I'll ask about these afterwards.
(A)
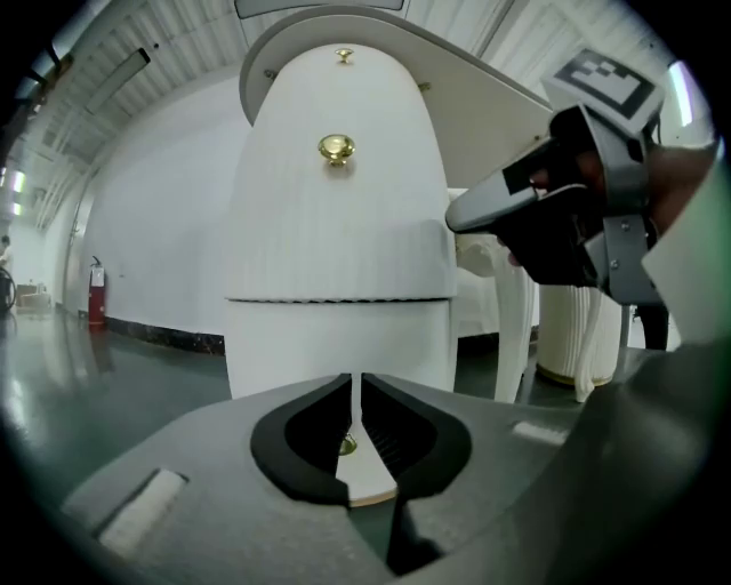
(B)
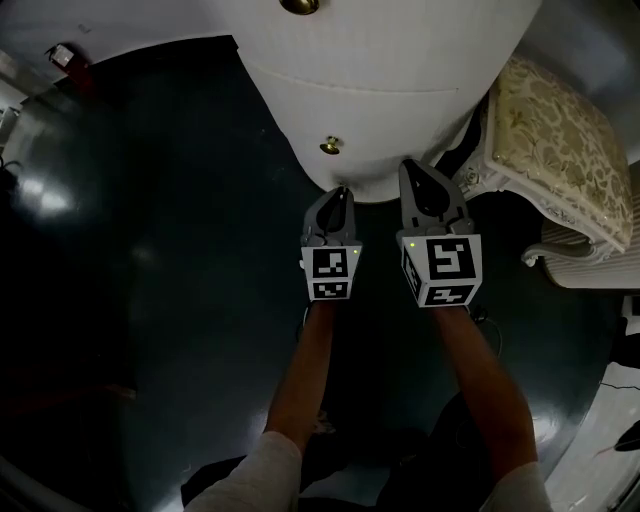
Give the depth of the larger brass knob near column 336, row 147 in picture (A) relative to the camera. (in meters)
0.110

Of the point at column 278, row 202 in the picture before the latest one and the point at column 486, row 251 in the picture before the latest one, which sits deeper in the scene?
point at column 486, row 251 in the picture before the latest one

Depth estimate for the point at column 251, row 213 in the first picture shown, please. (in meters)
0.135

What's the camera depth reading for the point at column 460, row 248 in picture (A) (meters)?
0.282

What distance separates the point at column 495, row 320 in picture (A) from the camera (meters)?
0.658

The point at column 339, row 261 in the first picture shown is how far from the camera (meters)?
0.129

